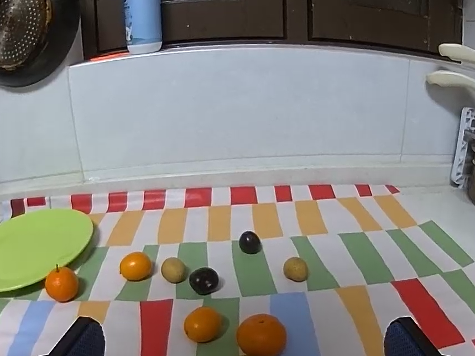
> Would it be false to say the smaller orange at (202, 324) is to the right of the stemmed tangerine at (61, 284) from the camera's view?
no
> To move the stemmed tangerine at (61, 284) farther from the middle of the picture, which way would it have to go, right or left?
left
